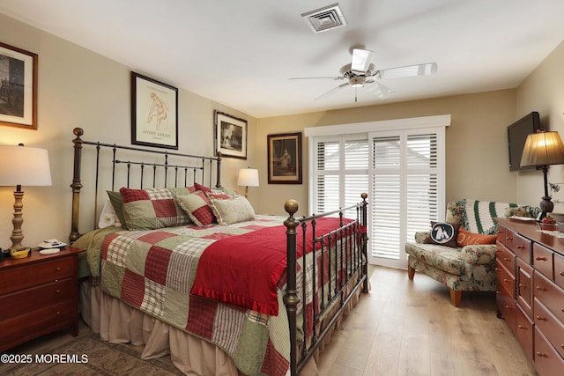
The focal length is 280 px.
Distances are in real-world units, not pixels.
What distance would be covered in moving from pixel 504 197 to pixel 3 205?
16.6 feet

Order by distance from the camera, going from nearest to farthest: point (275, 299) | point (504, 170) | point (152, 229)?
point (275, 299) < point (152, 229) < point (504, 170)

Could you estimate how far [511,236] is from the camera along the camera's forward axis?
2.04m

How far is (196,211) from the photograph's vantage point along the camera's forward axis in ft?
8.61

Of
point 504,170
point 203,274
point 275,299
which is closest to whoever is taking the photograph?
point 275,299

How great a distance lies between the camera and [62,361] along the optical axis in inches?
72.4

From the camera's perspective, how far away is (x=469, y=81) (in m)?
3.19

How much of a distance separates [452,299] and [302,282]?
1954 mm

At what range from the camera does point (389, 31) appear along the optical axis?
217 cm

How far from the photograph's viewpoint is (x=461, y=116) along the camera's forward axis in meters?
3.64

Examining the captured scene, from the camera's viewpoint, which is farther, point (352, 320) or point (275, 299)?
point (352, 320)

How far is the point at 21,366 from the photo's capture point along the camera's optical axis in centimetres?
179

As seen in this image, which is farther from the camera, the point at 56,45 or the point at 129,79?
the point at 129,79

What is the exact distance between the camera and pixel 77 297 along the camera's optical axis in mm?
2102

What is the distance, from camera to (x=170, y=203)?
263 cm

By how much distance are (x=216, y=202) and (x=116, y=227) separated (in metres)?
0.89

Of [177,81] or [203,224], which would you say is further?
[177,81]

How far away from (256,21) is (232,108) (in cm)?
238

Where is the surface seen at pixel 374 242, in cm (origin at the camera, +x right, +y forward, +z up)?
(137, 407, -81)

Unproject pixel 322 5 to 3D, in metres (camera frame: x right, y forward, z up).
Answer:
(0.27, 1.88, 1.25)

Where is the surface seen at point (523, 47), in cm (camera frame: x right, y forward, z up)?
(209, 239, 122)

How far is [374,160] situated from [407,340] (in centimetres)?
255

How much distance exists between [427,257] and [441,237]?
46 cm
